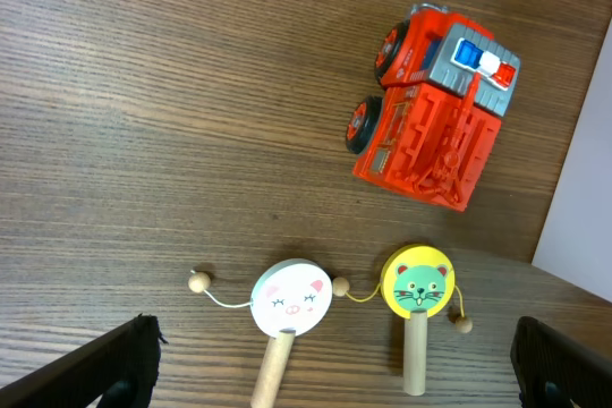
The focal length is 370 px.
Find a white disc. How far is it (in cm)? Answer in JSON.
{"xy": [294, 288], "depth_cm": 21.3}
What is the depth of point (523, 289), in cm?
26.7
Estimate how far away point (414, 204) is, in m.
0.24
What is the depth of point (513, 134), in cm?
24.3
